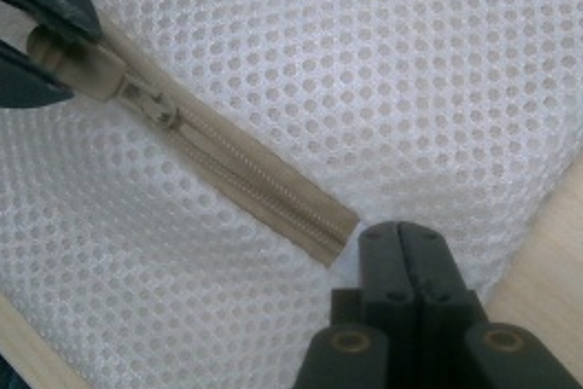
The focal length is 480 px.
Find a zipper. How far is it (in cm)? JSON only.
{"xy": [107, 71], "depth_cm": 8.9}
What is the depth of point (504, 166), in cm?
10.3
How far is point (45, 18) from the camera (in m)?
0.080
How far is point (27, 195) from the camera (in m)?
0.117
